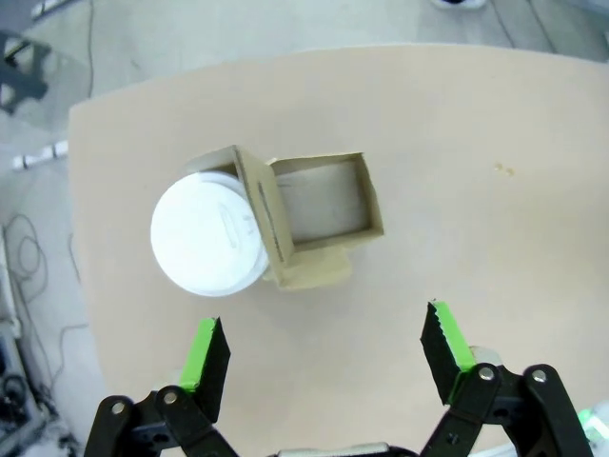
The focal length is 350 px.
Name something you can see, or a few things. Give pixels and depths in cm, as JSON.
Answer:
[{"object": "carrier", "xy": [328, 202], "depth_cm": 40.8}]

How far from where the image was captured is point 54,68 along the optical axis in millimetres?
1302

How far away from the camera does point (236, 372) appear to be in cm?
41.7

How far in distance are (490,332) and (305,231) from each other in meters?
0.29

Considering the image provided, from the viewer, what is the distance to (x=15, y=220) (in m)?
1.39

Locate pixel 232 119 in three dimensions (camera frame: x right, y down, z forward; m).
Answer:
(-0.089, -0.142, 0.408)

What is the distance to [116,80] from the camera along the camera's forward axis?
1.30 metres

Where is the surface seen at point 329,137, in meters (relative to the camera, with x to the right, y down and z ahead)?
(0.031, -0.116, 0.406)

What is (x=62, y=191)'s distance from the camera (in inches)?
54.16

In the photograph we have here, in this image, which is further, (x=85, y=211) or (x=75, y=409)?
(x=75, y=409)

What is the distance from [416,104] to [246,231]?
0.30 metres

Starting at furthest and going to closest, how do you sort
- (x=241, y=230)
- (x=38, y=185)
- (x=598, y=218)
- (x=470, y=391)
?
(x=38, y=185) → (x=598, y=218) → (x=241, y=230) → (x=470, y=391)

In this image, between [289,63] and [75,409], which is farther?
[75,409]

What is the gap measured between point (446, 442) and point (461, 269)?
37.8 centimetres

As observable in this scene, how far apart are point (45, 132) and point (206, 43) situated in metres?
0.95

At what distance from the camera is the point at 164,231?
0.23 m

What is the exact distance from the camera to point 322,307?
41.2cm

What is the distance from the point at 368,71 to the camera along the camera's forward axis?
0.40m
